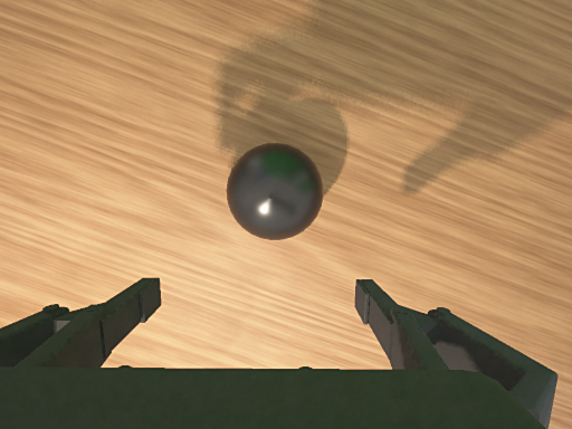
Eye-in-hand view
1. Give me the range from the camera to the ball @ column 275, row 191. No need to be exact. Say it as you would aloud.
Fifteen centimetres.
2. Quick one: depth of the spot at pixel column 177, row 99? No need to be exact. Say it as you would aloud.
Twenty centimetres.
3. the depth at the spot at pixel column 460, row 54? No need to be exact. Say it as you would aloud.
Nineteen centimetres.
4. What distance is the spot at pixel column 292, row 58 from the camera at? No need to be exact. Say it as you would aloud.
Nineteen centimetres.
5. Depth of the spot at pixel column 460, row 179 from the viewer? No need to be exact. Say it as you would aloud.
Twenty centimetres.
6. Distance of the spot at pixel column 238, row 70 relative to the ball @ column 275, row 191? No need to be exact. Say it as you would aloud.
Eleven centimetres.
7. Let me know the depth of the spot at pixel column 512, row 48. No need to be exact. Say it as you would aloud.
Nineteen centimetres.
